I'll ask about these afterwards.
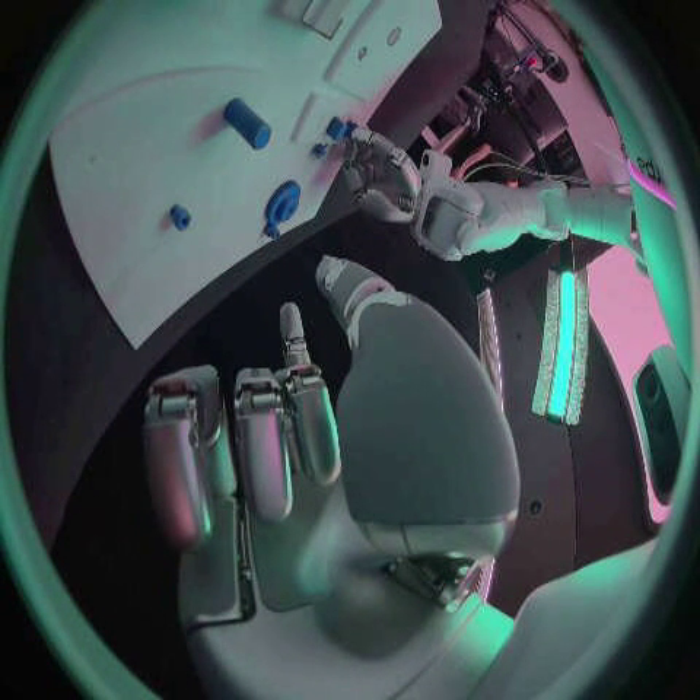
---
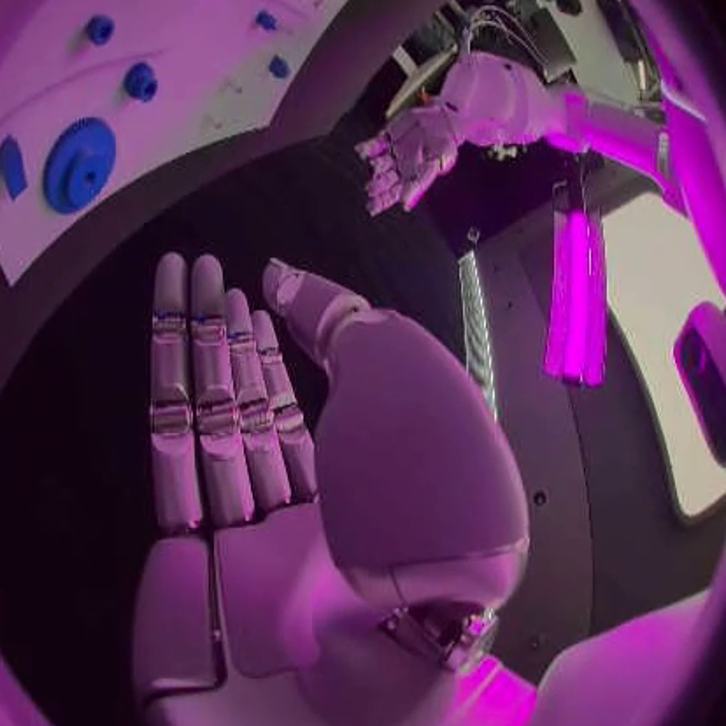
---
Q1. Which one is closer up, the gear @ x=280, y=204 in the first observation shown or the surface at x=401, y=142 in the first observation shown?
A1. gear @ x=280, y=204 in the first observation shown

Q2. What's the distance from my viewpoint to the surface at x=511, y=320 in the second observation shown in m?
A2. 1.836

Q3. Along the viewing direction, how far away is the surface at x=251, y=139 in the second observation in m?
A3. 0.300

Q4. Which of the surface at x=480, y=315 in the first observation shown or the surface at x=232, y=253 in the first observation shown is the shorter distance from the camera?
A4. surface at x=232, y=253 in the first observation shown

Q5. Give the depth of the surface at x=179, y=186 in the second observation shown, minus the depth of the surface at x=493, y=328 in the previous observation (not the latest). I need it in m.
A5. -1.626

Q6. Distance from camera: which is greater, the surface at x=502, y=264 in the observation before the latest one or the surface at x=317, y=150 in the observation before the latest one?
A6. surface at x=502, y=264 in the observation before the latest one

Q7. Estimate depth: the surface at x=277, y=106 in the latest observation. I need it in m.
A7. 0.274

